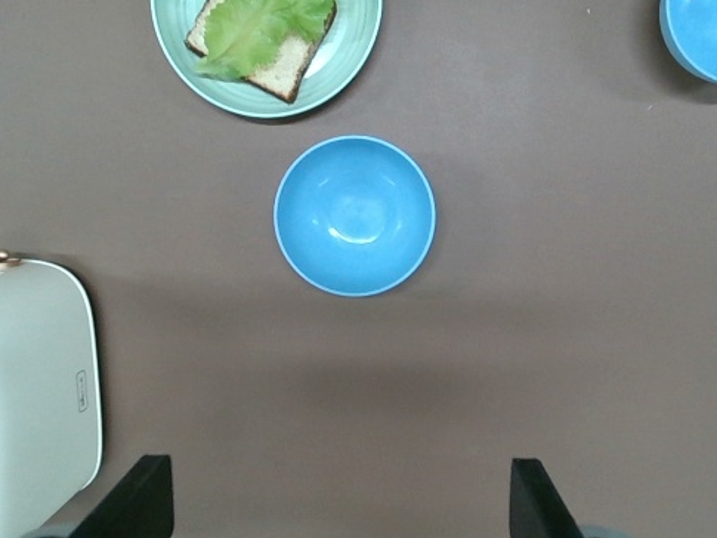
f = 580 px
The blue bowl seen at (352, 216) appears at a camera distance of 52 cm.
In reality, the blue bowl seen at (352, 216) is 14 cm wide.
